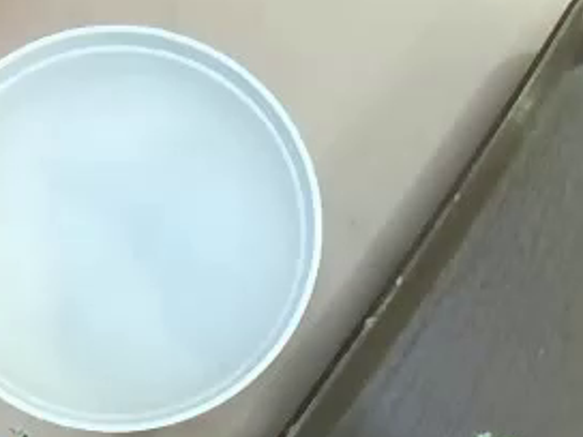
<question>Need to know if the point at column 95, row 41 is further from the camera than the point at column 547, row 255. Format: JSON</question>
<answer>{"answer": false}</answer>
<question>the camera and the point at column 524, row 202 more than 40 centimetres apart? Format: JSON</question>
<answer>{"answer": false}</answer>
<question>The point at column 95, row 41 is how far from the point at column 423, row 103, in cm? Format: JSON</question>
<answer>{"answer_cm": 12.5}</answer>
<question>what is distance of the point at column 423, row 103 to the camera
Report lengths in cm. Format: JSON</question>
<answer>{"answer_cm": 28.4}</answer>
<question>I need to know: is the point at column 114, row 425 nearer the camera than the point at column 39, row 206 is? Format: JSON</question>
<answer>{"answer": true}</answer>
<question>Next, the distance between the point at column 39, row 206 and the point at column 547, row 255. Report lengths in cm. Format: JSON</question>
<answer>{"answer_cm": 18.2}</answer>
<question>distance the point at column 524, row 202 and the point at column 114, row 425
Report lengths in cm. Format: JSON</question>
<answer>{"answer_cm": 17.0}</answer>
<question>Checking: how far is the point at column 245, row 181 from my camera right now, in cm? Format: JSON</question>
<answer>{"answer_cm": 25.2}</answer>
